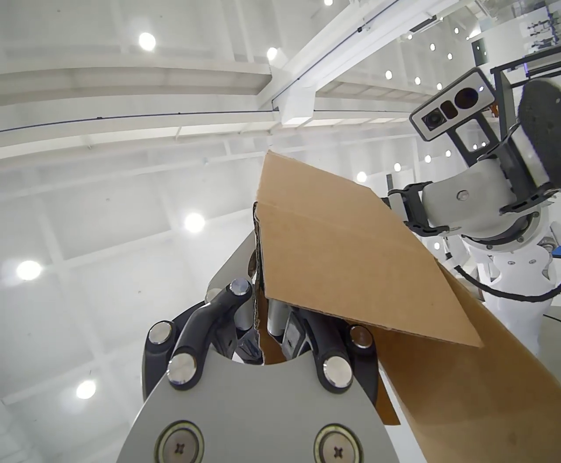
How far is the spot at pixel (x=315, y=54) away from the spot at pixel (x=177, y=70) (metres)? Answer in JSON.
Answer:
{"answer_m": 1.89}
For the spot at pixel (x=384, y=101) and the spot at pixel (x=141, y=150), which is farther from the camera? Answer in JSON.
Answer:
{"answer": "spot at pixel (x=384, y=101)"}
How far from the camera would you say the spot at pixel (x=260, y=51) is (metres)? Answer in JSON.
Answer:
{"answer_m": 3.37}
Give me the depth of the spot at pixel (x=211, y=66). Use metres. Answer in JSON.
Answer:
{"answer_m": 2.84}
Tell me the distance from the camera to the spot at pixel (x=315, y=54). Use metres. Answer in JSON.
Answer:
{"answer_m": 2.83}
